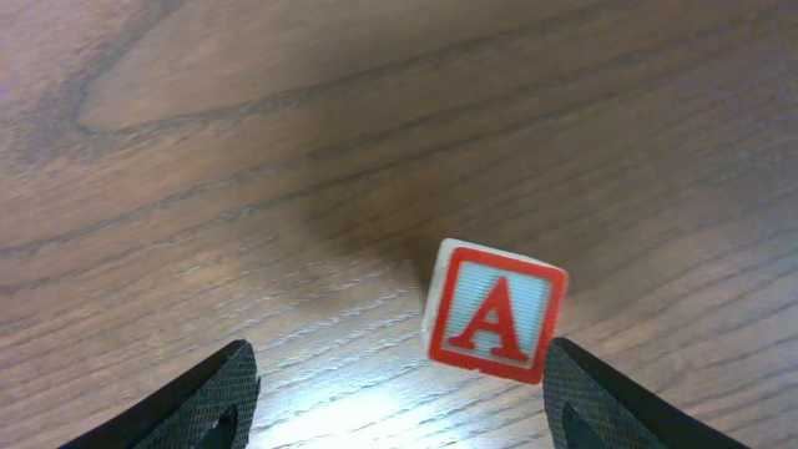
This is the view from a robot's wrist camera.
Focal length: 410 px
- I'm aiming for the red-faced block: left or right from here? Format: JSON
- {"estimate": "right"}
- Distance from the jaw tips to the red-faced block along the approach axis (cm)? Format: JSON
- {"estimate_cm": 0.9}
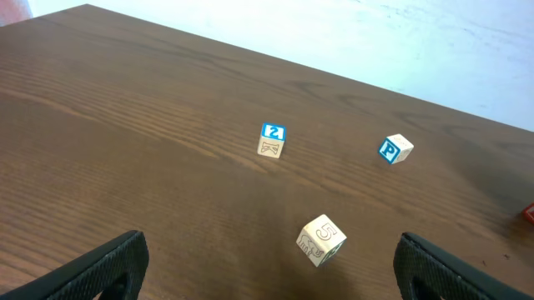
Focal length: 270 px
- Distance from the jaw tips to the stray block at column 273, row 132 along the approach axis (cm)? Format: JSON
- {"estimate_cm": 24.0}
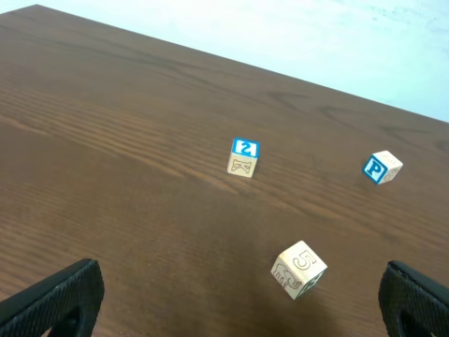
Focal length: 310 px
- Distance from the jaw tips to the stray block at column 243, row 157 along the approach axis (cm)? Format: JSON
- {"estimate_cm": 23.0}
